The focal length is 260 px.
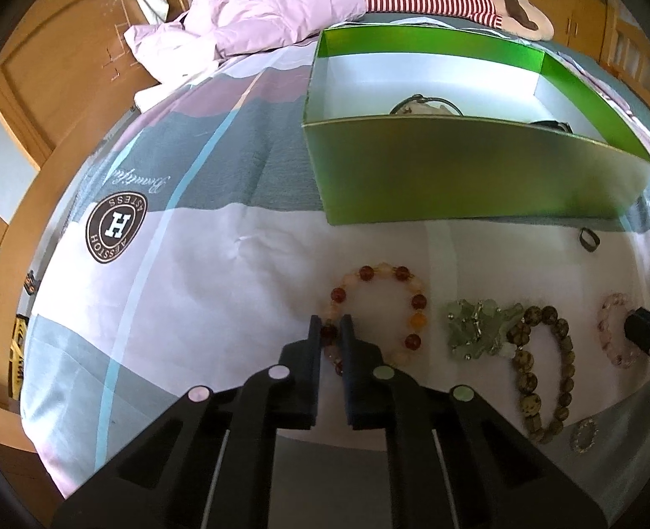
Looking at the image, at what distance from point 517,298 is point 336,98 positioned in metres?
0.235

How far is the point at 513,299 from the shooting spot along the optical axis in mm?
114

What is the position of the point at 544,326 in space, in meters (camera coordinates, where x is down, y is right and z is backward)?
(0.036, 0.122, -0.103)

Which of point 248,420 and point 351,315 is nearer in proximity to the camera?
point 248,420

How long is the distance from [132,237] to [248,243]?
13.0 cm

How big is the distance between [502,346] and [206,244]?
0.621ft

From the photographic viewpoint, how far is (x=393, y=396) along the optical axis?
0.066 metres

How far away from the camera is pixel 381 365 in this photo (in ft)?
0.272

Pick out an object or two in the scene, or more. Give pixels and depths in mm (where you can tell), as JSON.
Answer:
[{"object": "small sparkly ring", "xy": [584, 436]}, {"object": "green box", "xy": [455, 175], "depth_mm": 110}, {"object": "brown bead bracelet", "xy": [539, 369]}]

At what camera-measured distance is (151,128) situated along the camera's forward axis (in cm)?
25.4

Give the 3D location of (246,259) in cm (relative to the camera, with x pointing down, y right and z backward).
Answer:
(-0.3, -4.8, -15.2)

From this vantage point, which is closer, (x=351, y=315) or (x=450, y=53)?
(x=351, y=315)

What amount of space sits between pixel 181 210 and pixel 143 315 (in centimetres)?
8.9

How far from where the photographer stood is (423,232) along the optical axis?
5.59 inches

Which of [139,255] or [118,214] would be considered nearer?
[139,255]

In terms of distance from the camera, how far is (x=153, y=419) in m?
0.113

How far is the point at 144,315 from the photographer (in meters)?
0.148

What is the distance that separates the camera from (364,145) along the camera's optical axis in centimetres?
10.0
